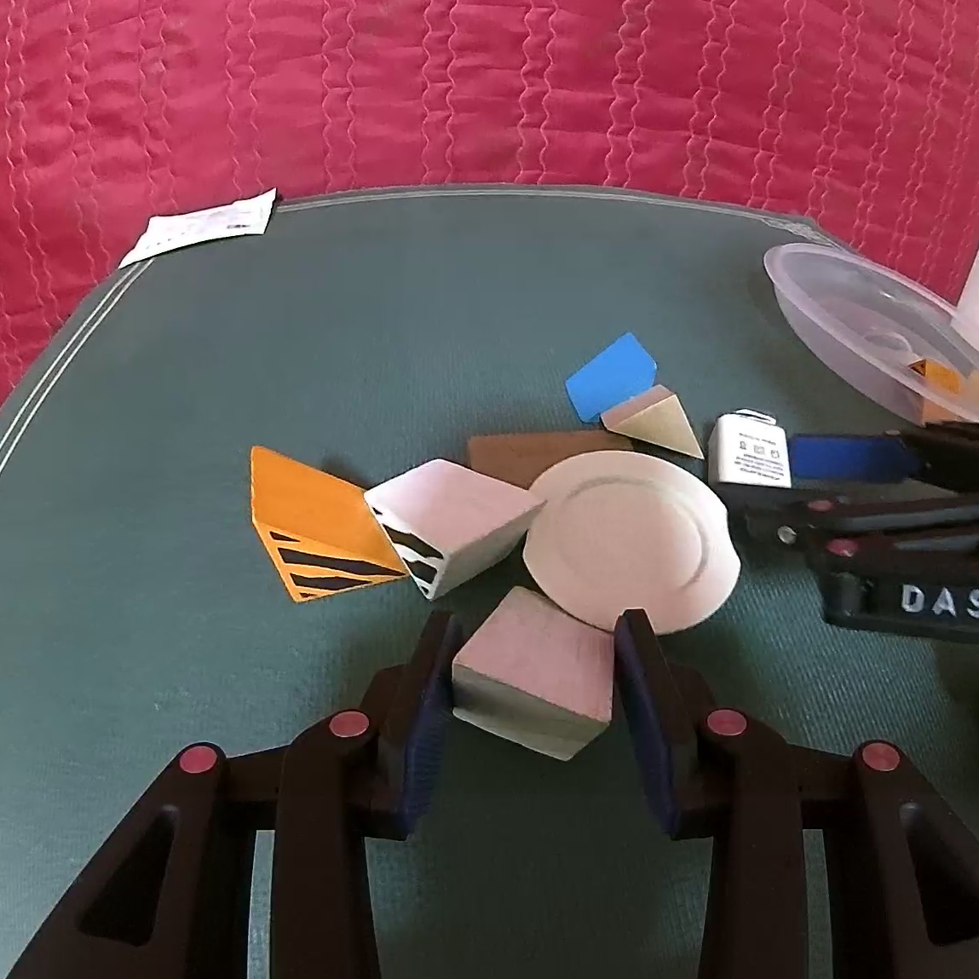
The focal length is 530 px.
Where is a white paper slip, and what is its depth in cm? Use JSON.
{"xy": [199, 229], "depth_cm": 35.7}
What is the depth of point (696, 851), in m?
0.10
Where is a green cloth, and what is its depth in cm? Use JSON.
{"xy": [199, 400], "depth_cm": 20.6}
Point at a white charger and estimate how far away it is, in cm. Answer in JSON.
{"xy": [751, 451], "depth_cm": 18.2}
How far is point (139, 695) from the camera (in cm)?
11.2
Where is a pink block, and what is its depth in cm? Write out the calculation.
Pixel: (536, 676)
Edge pixels: (466, 640), (611, 713)
Apparent size = √((611 − 466)² + (713 − 640)²) = 162 px
Actual size ≈ 3.4 cm
Distance = focal length × actual size ÷ apparent size = 530 × 3.4 ÷ 162 = 11.1 cm
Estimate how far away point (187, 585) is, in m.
0.14
